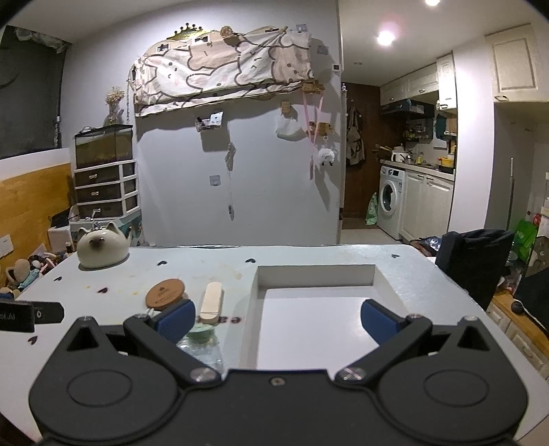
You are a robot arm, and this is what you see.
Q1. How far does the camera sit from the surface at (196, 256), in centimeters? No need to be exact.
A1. 73 centimeters

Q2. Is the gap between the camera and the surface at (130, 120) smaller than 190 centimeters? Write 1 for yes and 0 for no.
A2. 1

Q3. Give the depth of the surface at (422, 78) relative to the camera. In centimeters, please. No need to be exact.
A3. 192 centimeters

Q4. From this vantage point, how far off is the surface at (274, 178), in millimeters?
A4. 1313 millimeters

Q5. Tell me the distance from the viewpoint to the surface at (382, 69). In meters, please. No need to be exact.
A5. 2.22 meters

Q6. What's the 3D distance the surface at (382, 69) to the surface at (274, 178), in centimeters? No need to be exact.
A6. 215 centimeters

